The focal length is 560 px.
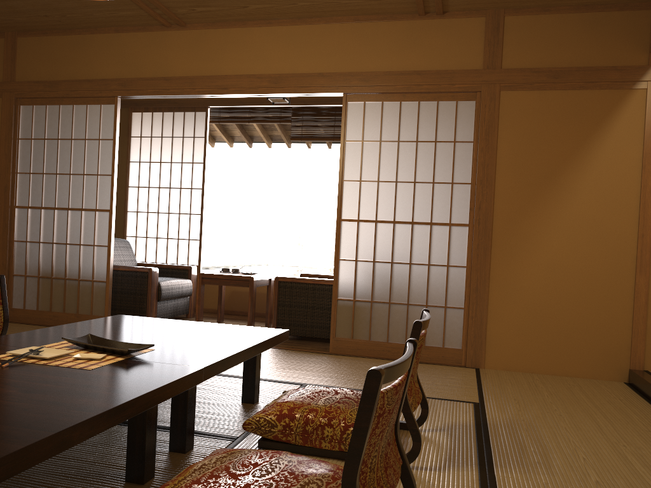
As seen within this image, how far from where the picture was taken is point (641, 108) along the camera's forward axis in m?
3.70

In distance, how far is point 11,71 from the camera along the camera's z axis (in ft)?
15.9

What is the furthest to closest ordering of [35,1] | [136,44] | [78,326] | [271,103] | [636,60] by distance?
[271,103] > [136,44] > [35,1] > [636,60] > [78,326]

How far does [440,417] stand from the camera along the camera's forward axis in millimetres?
2724

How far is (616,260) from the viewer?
374 cm

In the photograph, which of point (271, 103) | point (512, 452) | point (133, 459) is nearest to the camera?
point (133, 459)

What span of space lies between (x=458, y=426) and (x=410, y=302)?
4650 millimetres

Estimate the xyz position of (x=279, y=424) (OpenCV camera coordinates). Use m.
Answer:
(-0.18, 0.65, 2.15)

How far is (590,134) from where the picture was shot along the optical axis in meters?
3.78

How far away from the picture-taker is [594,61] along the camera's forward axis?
3767 millimetres

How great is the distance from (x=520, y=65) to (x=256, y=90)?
75.7 inches

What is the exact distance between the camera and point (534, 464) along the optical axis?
2169mm

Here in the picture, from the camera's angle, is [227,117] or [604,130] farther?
[227,117]

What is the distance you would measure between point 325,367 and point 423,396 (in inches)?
51.6

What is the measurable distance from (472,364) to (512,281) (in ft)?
2.10

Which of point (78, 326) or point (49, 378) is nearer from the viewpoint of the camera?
point (49, 378)

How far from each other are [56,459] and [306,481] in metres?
1.02

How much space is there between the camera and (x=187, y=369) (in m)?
1.91

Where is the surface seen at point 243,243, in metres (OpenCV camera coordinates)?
(-1.85, -0.26, 12.66)

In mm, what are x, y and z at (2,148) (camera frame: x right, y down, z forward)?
(-2796, -925, 4875)

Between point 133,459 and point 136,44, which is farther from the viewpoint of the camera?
point 136,44

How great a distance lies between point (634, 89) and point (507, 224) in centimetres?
119

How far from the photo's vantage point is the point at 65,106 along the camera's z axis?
27.5 feet
